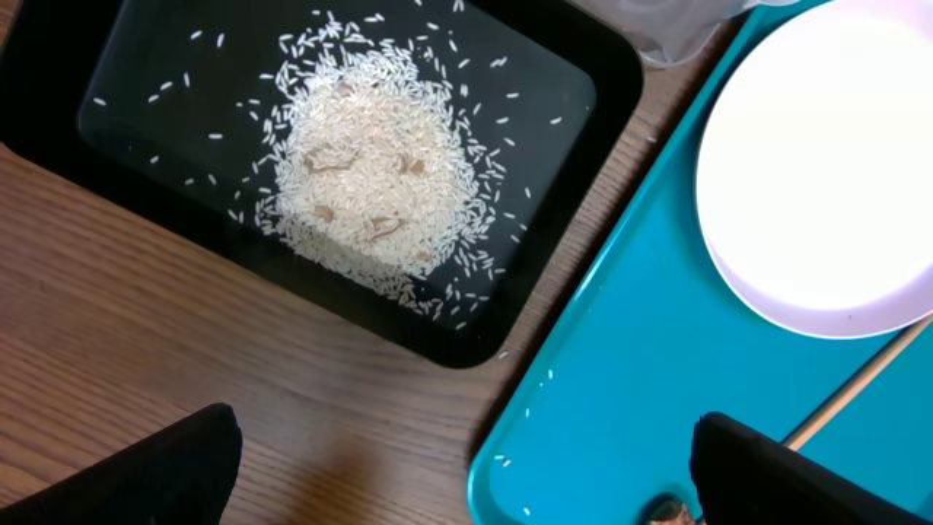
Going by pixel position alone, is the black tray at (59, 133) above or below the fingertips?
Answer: In the 2D image, the black tray at (59, 133) is above the fingertips.
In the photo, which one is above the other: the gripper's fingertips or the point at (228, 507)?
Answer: The gripper's fingertips appear above the point at (228, 507) in the photo.
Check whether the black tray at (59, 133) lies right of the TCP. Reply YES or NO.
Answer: NO
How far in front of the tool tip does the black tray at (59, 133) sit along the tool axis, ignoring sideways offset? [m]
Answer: That'd be 0.184 meters.
